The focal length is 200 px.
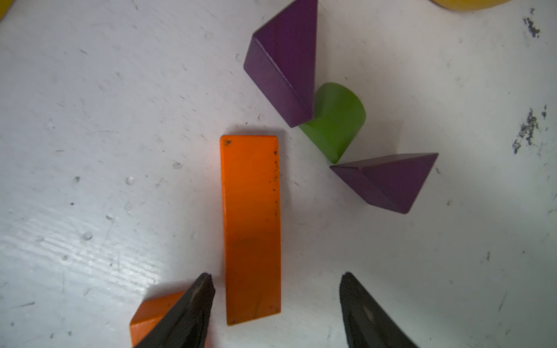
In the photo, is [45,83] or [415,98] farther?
[415,98]

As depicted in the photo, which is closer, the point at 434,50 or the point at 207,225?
the point at 207,225

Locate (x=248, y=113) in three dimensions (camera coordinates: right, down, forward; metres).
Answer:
(-0.016, -0.031, 0.109)

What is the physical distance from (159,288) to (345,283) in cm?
9.3

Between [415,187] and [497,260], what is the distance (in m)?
0.174

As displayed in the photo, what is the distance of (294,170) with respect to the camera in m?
0.117

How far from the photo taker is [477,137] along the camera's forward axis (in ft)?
0.563

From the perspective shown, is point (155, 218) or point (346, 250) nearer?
point (155, 218)

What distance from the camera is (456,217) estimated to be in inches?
6.61

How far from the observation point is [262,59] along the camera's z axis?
85 millimetres

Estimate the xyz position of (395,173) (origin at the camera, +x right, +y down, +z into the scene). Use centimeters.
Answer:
(6.5, 0.0, 10.6)

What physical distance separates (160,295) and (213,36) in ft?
0.419

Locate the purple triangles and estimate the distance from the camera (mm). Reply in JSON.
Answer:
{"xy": [389, 180], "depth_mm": 106}

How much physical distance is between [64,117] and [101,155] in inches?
0.78

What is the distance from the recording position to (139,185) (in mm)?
95

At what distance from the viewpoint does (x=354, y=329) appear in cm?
8.1

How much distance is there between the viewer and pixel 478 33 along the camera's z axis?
0.165 meters

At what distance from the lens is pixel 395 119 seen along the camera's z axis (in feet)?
0.465

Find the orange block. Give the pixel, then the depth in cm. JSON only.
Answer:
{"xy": [251, 210], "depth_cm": 9.8}
